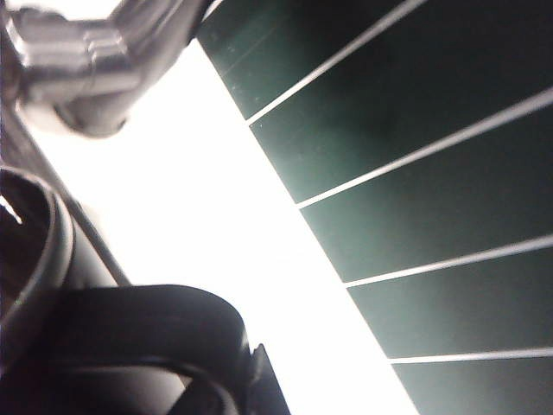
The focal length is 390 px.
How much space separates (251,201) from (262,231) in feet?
0.092

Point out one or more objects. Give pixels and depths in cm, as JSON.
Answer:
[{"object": "loop handle", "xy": [165, 316], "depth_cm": 8.7}]

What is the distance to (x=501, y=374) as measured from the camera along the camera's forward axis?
0.281 meters

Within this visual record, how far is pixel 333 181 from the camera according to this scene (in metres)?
0.287

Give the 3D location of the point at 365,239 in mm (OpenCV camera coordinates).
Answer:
(63, 25, 293)

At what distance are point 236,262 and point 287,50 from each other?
17.1 cm

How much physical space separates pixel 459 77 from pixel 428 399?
25.9 centimetres

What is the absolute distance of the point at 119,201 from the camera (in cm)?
27.5

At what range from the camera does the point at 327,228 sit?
308 mm

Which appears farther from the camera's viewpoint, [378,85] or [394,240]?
[394,240]

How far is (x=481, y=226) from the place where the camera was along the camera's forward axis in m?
0.244

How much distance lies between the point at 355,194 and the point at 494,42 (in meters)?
0.123

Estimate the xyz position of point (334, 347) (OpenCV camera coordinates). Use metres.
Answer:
(0.047, 0.124, 0.345)

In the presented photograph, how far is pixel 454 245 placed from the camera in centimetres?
25.8

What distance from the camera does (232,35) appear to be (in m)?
0.278

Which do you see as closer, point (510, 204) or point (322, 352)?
point (510, 204)

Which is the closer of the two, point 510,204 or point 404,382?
point 510,204

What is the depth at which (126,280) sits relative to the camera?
0.260 m
